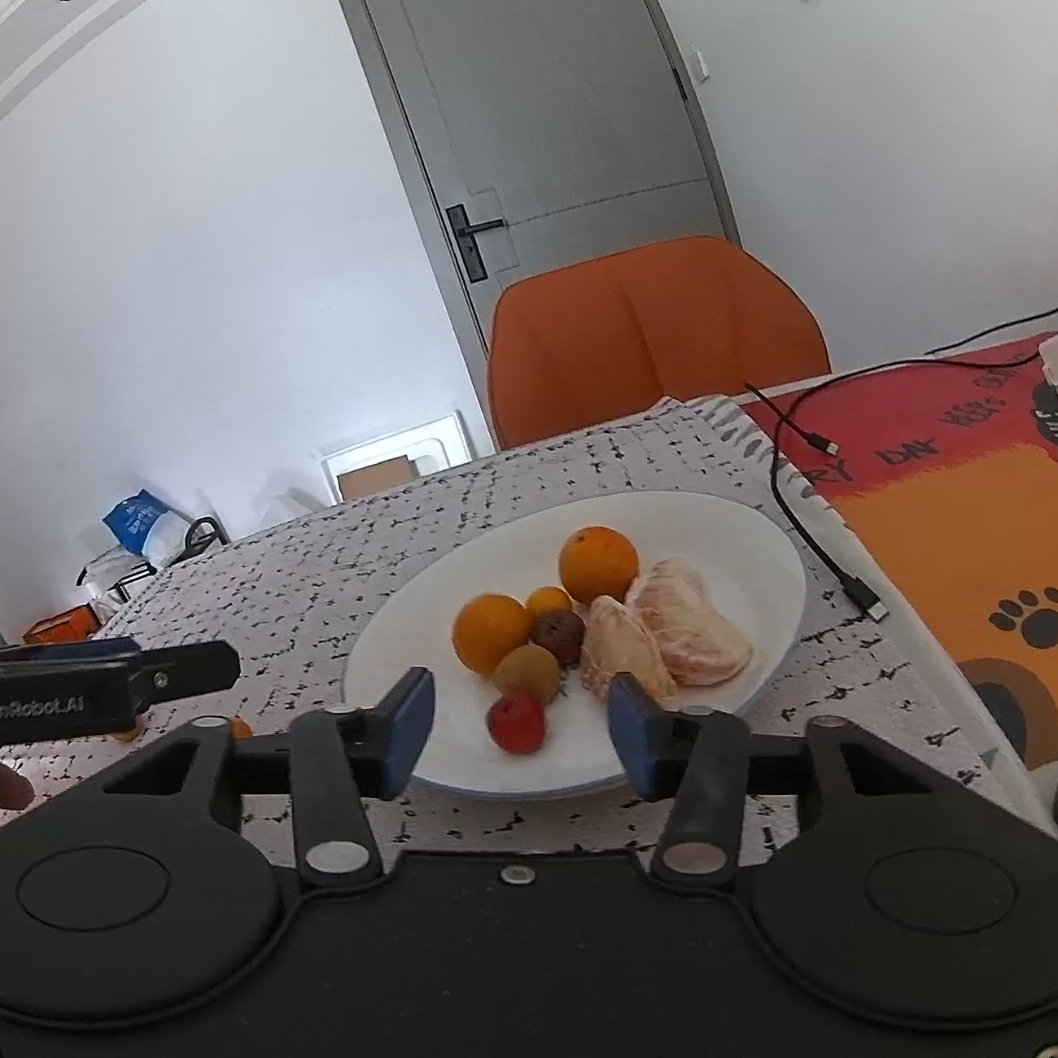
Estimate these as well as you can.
Pushing the white plate at (x=751, y=567) from its left side in the image, would it travel toward the edge or the middle of the photo?
Answer: the edge
In a left-right mirrored copy of this photo, which side shows the white plate at (x=751, y=567), right or left?
Answer: left
